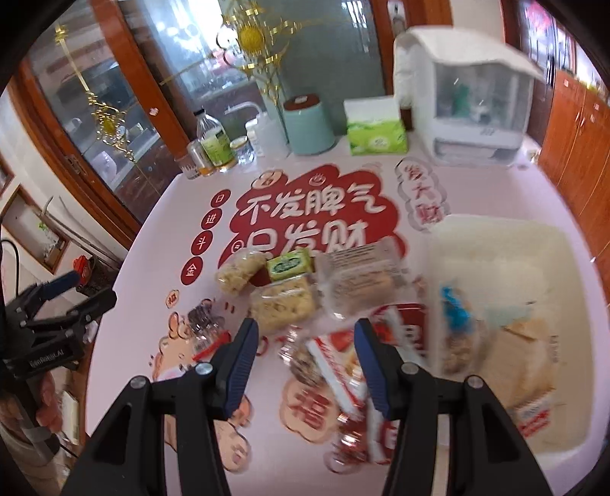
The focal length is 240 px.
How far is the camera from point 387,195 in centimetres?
39.4

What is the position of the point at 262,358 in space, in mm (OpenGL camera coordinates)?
(-58, -128, -292)

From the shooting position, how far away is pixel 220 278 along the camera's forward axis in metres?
0.328

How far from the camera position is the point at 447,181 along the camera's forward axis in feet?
1.243

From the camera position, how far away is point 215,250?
426 millimetres

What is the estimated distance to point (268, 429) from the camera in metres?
0.236

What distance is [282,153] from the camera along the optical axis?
53.9cm

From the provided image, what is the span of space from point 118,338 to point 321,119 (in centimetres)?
66.7

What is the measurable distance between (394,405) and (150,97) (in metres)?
0.806

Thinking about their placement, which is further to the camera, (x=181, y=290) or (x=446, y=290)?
(x=181, y=290)

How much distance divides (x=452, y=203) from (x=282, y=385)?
401mm

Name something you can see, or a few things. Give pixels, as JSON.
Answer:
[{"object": "white bin", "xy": [506, 244]}, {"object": "clear cake packet", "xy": [361, 279]}]

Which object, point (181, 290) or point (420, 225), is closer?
point (420, 225)

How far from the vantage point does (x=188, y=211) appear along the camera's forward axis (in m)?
0.533

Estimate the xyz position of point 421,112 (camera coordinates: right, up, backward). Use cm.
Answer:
(23.6, 30.5, -35.8)

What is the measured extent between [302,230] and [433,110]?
1.098 feet

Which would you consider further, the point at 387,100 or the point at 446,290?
the point at 387,100

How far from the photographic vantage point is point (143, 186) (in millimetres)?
1214
